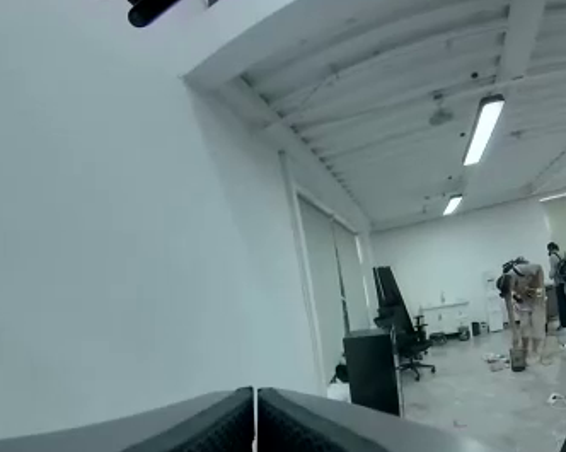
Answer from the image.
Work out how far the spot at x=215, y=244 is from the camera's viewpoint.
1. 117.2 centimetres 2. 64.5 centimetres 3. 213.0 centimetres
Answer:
1
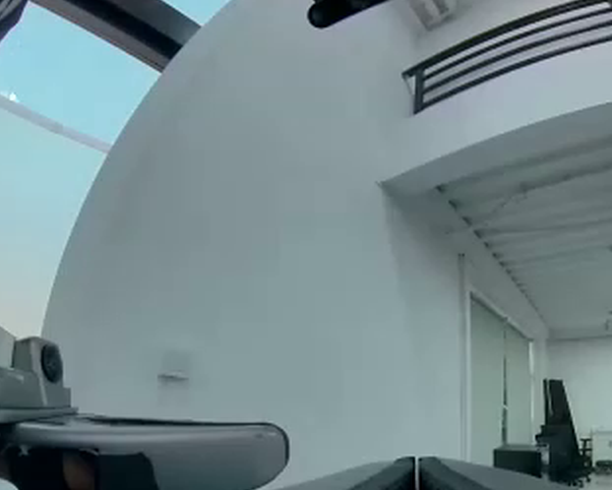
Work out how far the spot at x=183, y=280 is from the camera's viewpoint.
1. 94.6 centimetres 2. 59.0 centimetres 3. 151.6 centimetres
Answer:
1
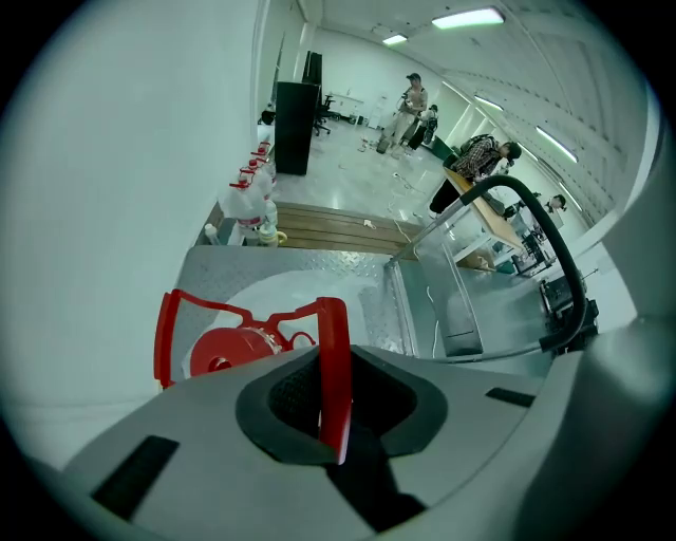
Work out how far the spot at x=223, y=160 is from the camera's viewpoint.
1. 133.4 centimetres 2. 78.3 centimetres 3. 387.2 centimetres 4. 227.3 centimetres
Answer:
2
